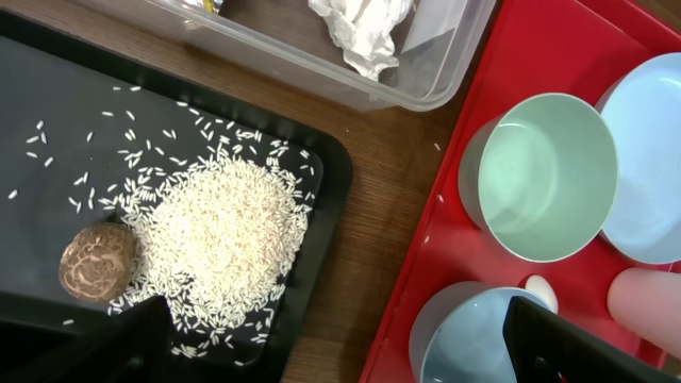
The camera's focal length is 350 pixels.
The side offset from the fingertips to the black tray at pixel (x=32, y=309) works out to 7.6 inches left.
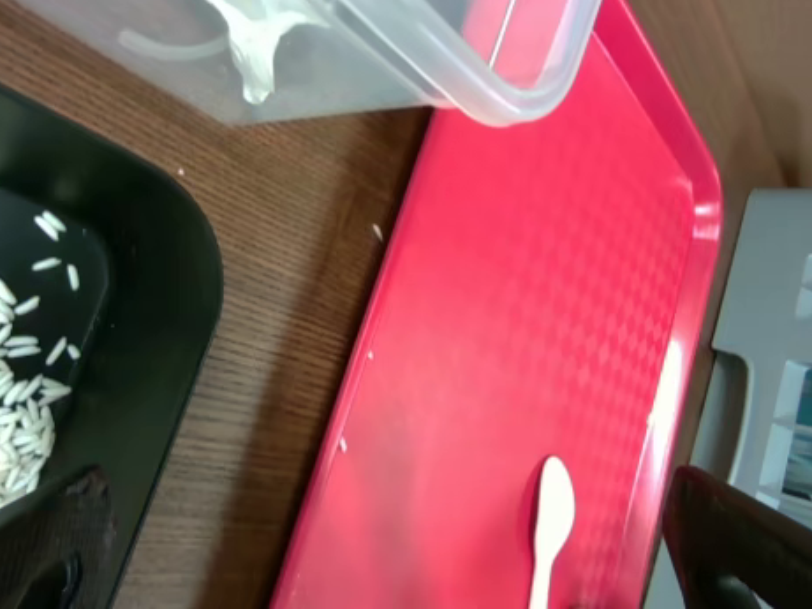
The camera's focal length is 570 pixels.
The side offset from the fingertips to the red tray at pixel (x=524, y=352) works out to 2.5 inches right.
